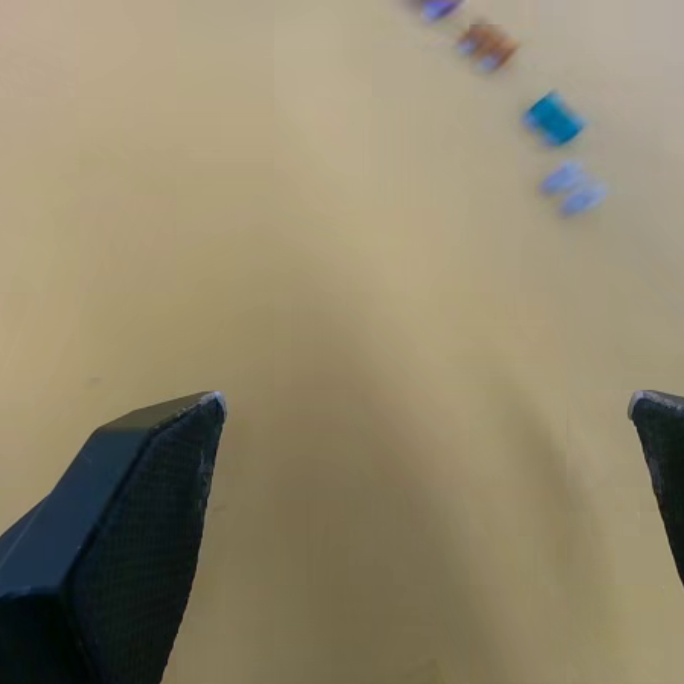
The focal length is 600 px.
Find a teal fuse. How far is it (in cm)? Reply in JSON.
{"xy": [549, 118], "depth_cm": 21.8}
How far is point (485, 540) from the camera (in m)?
0.131
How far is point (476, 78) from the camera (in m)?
0.222
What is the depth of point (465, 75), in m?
0.221
